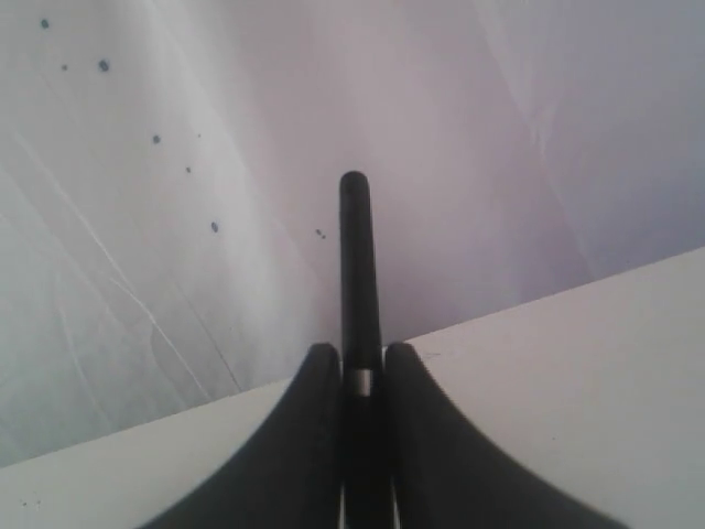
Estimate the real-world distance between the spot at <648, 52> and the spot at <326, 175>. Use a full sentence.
The vector from the spot at <648, 52> to the spot at <326, 175> has a length of 28.4 cm.
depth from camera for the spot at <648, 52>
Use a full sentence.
The distance between the lens and the spot at <648, 52> is 43.0 cm.
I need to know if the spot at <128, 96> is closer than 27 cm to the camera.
no
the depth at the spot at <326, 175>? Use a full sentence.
Looking through the camera, the spot at <326, 175> is about 51.7 cm away.
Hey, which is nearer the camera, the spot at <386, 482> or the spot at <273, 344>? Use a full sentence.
Of the spot at <386, 482> and the spot at <273, 344>, the lower depth value goes to the spot at <386, 482>.
